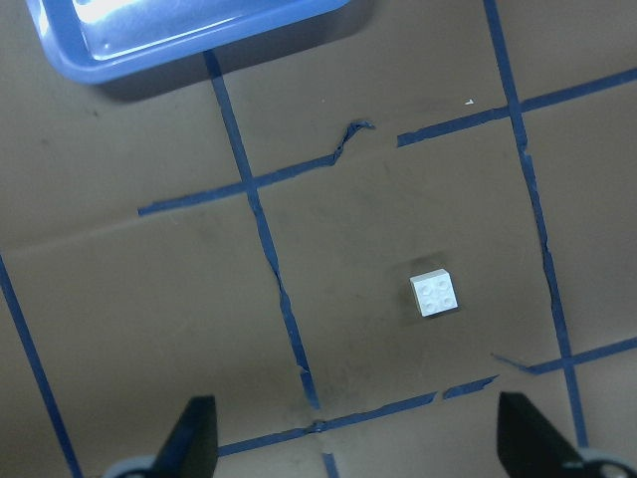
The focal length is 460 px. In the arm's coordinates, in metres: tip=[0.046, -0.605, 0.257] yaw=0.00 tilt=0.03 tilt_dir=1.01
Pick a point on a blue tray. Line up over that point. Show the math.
Blue tray: pixel (96, 40)
Where the gripper would land: (329, 279)
Offset right in the image ≈ -0.195 m
Offset up in the image ≈ 0.211 m
Image right, in the arm's axes = (cos(yaw), sin(yaw)) = (cos(0.00), sin(0.00)) = (1.000, 0.000)
Image up, in the arm's axes = (-sin(yaw), cos(yaw)) = (0.000, 1.000)
Move = offset right * image right + offset up * image up = -0.195 * (1.000, 0.000) + 0.211 * (0.000, 1.000) = (-0.195, 0.211) m
New position = tip + move = (0.046, -0.605) + (-0.195, 0.211) = (-0.149, -0.394) m
Length of the move = sqrt((-0.195)^2 + 0.211^2) = 0.287 m
Lined up to begin with (within 0.02 m)? 0.287 >= 0.02, so no
